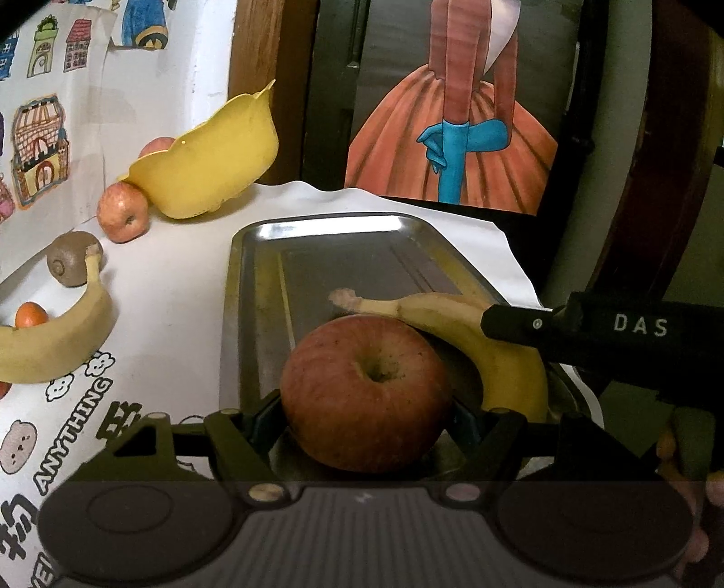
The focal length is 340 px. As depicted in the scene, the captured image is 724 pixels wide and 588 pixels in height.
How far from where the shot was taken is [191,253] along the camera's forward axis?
11.53 inches

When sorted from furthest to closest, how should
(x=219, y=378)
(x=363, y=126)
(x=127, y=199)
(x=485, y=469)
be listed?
(x=363, y=126) > (x=127, y=199) > (x=219, y=378) > (x=485, y=469)

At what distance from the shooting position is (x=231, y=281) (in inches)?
9.84

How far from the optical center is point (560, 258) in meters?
0.99

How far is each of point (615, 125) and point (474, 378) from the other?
3.212 feet

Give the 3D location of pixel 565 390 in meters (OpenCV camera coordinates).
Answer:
(0.126, 0.048, 0.179)

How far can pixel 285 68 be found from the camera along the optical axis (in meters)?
0.45

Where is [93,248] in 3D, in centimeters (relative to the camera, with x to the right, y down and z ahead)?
(-21.2, -5.1, 19.6)

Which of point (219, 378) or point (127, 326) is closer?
point (219, 378)

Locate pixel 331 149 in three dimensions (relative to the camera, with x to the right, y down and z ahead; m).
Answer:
(-0.075, -0.373, 0.694)

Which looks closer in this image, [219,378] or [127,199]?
[219,378]

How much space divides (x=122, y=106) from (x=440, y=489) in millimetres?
478

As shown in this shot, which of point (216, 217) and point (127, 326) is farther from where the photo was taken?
point (216, 217)

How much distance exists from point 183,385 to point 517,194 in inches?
37.49

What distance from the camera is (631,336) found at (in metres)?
0.08

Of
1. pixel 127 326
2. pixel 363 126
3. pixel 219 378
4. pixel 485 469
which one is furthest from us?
pixel 363 126

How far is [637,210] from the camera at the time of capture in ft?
2.09

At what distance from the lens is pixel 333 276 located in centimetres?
28.2

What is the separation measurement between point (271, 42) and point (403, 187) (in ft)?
1.59

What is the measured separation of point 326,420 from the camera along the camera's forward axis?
11.0cm

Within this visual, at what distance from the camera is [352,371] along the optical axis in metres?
0.12

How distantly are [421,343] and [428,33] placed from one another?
0.78m

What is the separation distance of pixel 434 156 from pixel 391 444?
78.5 centimetres
